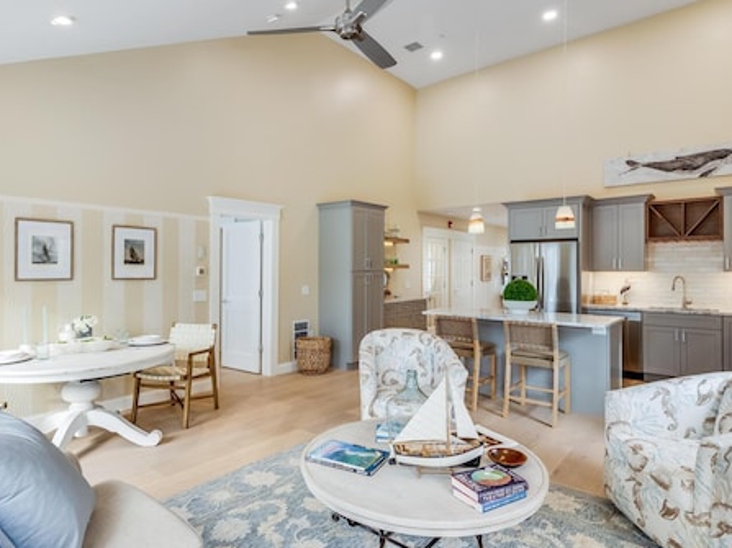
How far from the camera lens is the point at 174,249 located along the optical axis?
4673 mm

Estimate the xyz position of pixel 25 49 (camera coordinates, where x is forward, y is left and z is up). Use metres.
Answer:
(3.26, 2.53, 1.66)

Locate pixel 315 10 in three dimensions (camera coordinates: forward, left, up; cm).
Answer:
(457, 52, 265)

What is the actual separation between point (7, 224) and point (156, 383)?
174cm

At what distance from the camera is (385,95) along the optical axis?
24.7 ft

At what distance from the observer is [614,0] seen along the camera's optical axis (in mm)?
5653

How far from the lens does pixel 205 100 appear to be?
4.95m

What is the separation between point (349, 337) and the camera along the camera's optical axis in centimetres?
611

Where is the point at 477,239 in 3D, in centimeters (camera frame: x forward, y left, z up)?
(974, -229, 72)

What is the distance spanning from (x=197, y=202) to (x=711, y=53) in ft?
20.5

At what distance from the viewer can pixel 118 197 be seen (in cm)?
420

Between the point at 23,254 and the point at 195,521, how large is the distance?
8.74 ft

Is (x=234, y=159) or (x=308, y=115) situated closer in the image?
(x=234, y=159)

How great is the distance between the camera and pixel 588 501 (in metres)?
2.73

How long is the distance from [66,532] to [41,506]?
0.11m

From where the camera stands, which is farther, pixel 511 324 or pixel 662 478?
pixel 511 324

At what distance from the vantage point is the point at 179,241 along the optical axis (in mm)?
4713

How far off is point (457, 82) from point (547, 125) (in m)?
1.73

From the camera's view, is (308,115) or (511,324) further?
(308,115)

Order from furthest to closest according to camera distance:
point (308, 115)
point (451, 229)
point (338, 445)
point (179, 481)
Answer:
point (451, 229) > point (308, 115) > point (179, 481) > point (338, 445)

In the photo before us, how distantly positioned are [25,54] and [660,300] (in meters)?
7.20

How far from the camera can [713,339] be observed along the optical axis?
17.6 ft

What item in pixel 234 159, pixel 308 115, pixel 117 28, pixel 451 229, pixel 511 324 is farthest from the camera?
pixel 451 229
